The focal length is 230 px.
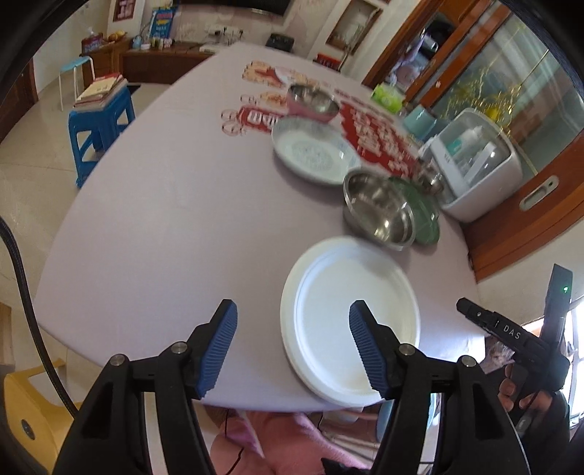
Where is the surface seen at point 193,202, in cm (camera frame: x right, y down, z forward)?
(-12.9, -6.0, 27.5)

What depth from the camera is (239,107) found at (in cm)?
40.6

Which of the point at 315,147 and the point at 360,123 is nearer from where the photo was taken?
the point at 315,147

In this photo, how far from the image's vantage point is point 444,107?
26.93 inches

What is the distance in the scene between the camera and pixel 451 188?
481 millimetres

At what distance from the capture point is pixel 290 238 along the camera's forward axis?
0.305 metres

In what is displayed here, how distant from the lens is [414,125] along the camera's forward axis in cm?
71.8

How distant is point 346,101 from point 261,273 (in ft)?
2.216

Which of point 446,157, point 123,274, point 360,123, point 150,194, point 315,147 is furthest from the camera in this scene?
point 360,123

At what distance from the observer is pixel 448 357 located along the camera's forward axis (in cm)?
32.0

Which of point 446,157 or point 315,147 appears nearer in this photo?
point 315,147

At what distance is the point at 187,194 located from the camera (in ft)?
0.904

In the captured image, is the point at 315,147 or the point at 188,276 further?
the point at 315,147

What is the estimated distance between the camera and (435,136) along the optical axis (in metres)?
0.547

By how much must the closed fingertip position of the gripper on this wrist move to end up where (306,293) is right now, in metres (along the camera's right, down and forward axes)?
(0.019, 0.022, 0.140)

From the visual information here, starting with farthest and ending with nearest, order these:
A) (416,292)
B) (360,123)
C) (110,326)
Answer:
(360,123)
(416,292)
(110,326)

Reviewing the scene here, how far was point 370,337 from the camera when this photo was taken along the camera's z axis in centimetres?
8.5

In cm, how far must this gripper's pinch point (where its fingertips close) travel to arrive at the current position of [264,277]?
14.0

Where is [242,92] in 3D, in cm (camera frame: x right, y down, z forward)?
(-11.6, -37.4, 43.9)

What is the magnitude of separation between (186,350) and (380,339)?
7.6cm

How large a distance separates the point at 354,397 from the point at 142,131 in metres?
0.516

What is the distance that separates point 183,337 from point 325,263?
197 mm

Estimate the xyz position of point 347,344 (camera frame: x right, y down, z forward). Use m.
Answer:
(0.073, 0.124, 0.264)

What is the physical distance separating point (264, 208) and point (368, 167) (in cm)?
29.1

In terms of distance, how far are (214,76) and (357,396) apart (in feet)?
2.371

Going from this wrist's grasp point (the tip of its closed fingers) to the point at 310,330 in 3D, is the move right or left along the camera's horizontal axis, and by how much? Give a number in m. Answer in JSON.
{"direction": "right", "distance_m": 0.024}

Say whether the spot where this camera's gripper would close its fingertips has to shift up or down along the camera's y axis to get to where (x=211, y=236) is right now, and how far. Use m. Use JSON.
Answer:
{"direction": "up", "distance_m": 0.048}
